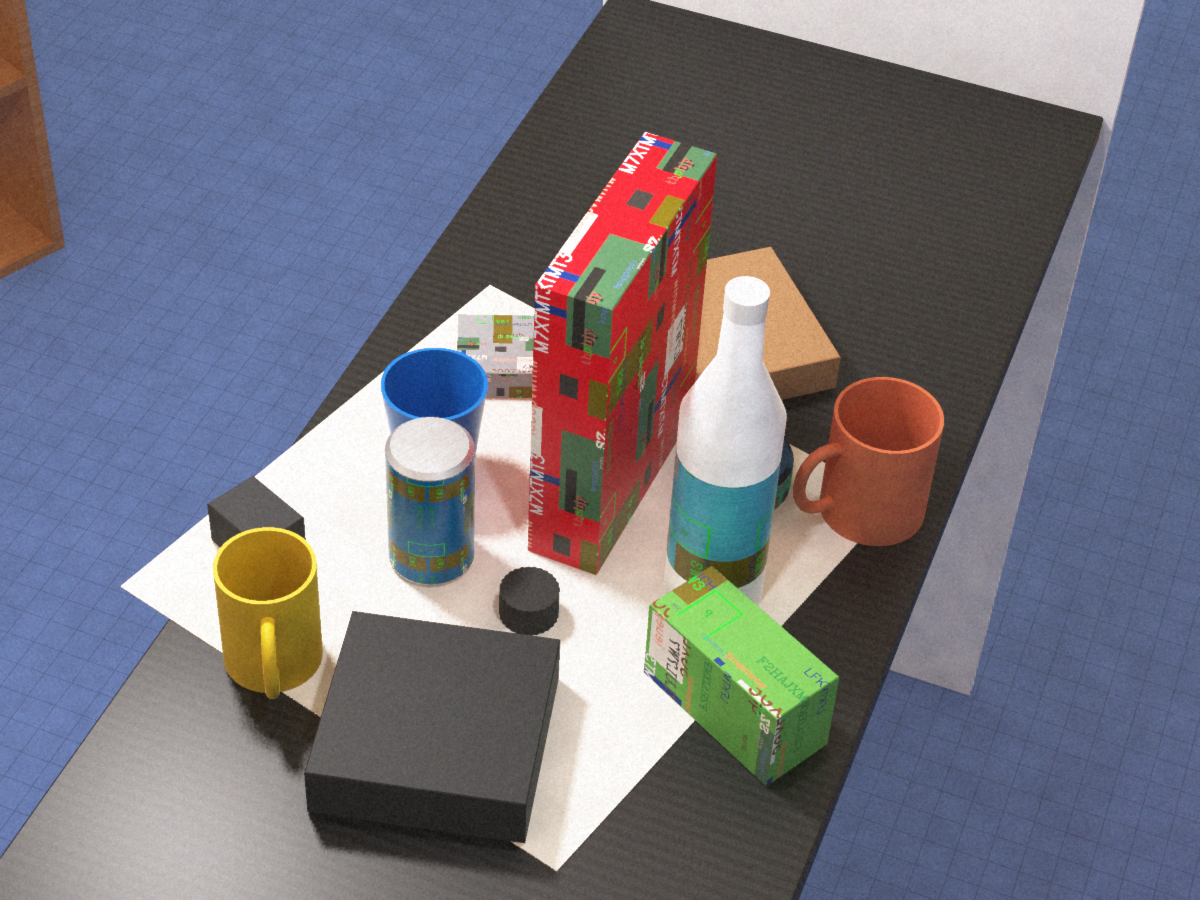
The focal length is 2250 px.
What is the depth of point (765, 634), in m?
1.595
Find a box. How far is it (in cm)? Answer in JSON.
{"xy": [617, 349], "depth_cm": 158.1}
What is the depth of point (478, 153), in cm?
353.3
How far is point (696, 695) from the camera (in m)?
1.617
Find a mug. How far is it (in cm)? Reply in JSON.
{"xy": [871, 477], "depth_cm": 171.4}
